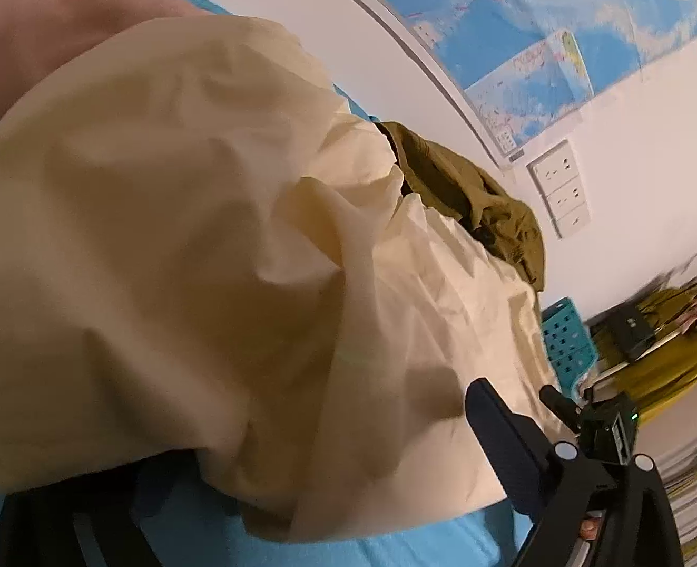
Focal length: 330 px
Input: How far back from the lens is the olive garment seen at (467, 193)?
Output: 33.3cm from the camera.
Input: Between the teal crate seen at (567, 342) and the large cream garment seen at (166, 246), which is at greater depth?
Output: Farther: the teal crate
Input: How far does the camera sit from the point at (601, 311)?
Output: About 92.2cm from the camera.
Input: What's the length of the vector from the teal crate seen at (567, 342) to the point at (595, 219)?
Output: About 40.8cm.
Input: I need to know: is the point at (282, 399) over 20cm from the camera?
Output: no
